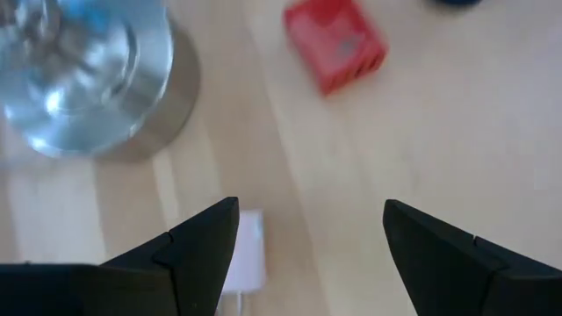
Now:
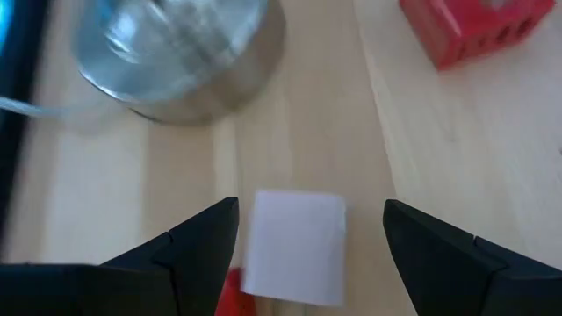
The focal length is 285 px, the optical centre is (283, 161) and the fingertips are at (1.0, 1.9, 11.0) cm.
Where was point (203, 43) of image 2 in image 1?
[131, 89]
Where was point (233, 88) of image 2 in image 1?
[163, 126]
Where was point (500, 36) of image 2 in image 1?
[358, 70]
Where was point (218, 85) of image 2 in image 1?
[152, 124]
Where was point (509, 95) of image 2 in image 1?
[372, 113]
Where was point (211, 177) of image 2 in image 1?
[157, 205]
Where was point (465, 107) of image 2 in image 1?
[344, 126]
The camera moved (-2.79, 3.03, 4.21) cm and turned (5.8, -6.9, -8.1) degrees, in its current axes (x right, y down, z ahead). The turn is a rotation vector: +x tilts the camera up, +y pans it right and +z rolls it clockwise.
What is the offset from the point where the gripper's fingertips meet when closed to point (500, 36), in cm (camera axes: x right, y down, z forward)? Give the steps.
In image 1: (358, 70)
Lens distortion: small
Corrected for the turn = (358, 70) rotated by (-5.8, 6.9, 8.1) degrees = (404, 112)
Disparity in x = 404 - 500 = -96 px
Pixels from centre = 404 - 283 = 121 px
Depth = (focal length * move right - pixels from centre * move ahead) / disparity = (285 * (-2.79) - 121 * 4.21) / (-96) = (-795.15 - 509.41) / (-96) = -1304.56 / (-96) = 13.6 cm
Right of the camera = (x - centre x) * depth / focal length = (500 - 283) * 13.6 / 285 = 10.4 cm
Down from the camera = (y - centre y) * depth / focal length = (36 - 161) * 13.6 / 285 = -6.0 cm
Offset = (right, down, depth) - fingertips = (10.4, -6.0, 13.6) - (1.0, 1.9, 11.0) = (9.4, -7.9, 2.6) cm
Would closing now pinch that exact spot? no
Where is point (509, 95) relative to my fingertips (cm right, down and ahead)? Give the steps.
In image 1: (372, 113)
Lens distortion: small
Corrected for the turn = (372, 113) rotated by (-5.8, 6.9, 8.1) degrees = (414, 157)
Disparity in x = 414 - 509 = -95 px
Pixels from centre = 414 - 283 = 131 px
Depth = (focal length * move right - pixels from centre * move ahead) / disparity = (285 * (-2.79) - 131 * 4.21) / (-95) = (-795.15 - 551.51) / (-95) = -1346.66 / (-95) = 14.2 cm
Right of the camera = (x - centre x) * depth / focal length = (509 - 283) * 14.2 / 285 = 11.3 cm
Down from the camera = (y - centre y) * depth / focal length = (95 - 161) * 14.2 / 285 = -3.3 cm
Offset = (right, down, depth) - fingertips = (11.3, -3.3, 14.2) - (1.0, 1.9, 11.0) = (10.3, -5.2, 3.2) cm
Would closing now pinch that exact spot? no
